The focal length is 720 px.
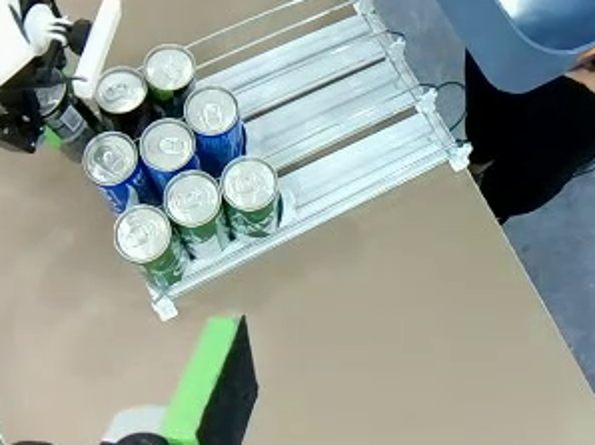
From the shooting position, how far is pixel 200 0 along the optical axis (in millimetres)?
851

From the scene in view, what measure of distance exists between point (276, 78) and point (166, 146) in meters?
0.218

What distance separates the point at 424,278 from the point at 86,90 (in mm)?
415

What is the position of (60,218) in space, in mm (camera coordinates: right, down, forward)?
(-266, 0, 775)

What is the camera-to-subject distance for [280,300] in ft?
2.475

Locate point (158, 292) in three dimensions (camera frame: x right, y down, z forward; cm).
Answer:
(-14.6, 7.4, 73.9)

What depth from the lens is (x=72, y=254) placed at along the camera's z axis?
0.765 m

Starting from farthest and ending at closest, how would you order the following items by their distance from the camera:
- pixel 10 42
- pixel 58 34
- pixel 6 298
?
pixel 6 298, pixel 58 34, pixel 10 42

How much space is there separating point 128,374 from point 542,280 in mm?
1227

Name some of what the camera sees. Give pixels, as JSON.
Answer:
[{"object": "clear three-lane dispenser", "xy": [324, 90]}]

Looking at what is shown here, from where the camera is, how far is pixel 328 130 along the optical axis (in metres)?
0.801

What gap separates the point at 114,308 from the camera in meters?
0.750

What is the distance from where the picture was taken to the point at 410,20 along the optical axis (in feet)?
6.094

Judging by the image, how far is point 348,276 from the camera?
0.762 m

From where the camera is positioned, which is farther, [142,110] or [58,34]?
[142,110]

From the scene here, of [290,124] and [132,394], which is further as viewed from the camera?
[290,124]

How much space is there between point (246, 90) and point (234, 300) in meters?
0.239

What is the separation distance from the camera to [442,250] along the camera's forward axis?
0.771 meters
